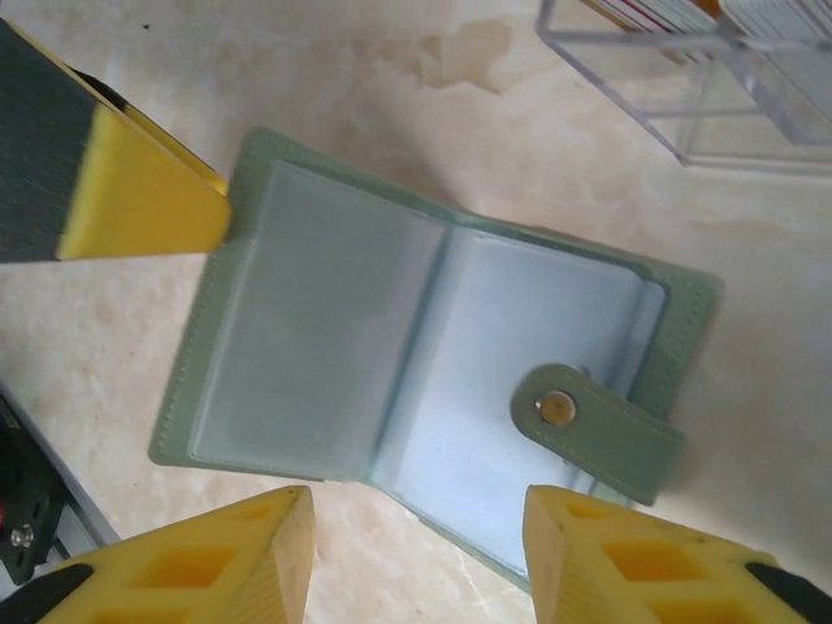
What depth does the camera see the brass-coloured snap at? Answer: About 5.1 in
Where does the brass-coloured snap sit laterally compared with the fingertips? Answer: Right by 1.4 in
